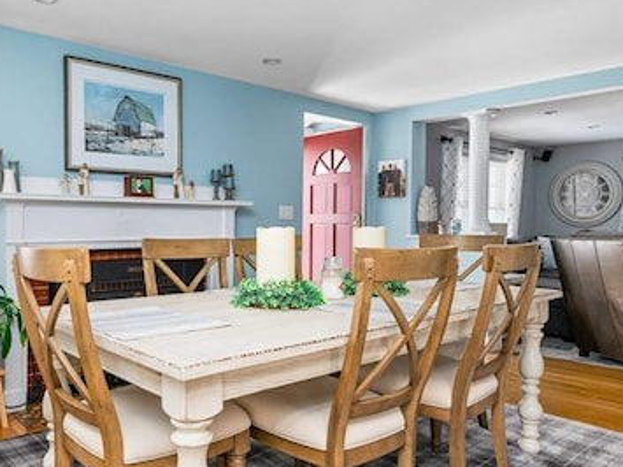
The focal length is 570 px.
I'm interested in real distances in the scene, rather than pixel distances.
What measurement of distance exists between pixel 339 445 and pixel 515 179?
26.1 ft

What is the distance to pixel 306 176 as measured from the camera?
22.3 ft

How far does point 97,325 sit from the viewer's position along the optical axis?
5.39 ft

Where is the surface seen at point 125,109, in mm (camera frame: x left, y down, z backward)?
(1297, -857, -3844)

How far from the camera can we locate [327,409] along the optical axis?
68.9 inches

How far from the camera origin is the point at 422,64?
4434 mm

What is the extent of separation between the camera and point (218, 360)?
1284 millimetres

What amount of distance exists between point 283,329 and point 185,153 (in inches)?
113

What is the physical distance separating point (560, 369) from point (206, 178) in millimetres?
2994

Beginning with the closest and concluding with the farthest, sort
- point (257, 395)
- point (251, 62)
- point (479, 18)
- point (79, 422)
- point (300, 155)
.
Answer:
point (79, 422) < point (257, 395) < point (479, 18) < point (251, 62) < point (300, 155)

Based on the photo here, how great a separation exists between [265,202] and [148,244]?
99.8 inches

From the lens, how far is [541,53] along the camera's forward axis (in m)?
4.30

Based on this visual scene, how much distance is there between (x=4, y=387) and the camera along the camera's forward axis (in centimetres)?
307

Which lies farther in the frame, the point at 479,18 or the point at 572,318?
the point at 572,318

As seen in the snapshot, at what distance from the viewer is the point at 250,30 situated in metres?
3.53

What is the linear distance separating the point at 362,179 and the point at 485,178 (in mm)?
1170

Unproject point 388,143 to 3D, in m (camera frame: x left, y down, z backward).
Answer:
(-0.75, -0.92, -6.10)

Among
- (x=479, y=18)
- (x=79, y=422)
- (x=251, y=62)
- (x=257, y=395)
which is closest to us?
(x=79, y=422)

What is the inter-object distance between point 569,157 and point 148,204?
7.36 meters

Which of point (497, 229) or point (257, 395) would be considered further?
point (497, 229)

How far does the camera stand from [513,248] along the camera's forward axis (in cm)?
211

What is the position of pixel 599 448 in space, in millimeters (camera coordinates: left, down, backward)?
(-1337, 1024, -2866)

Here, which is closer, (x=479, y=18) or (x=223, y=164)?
(x=479, y=18)
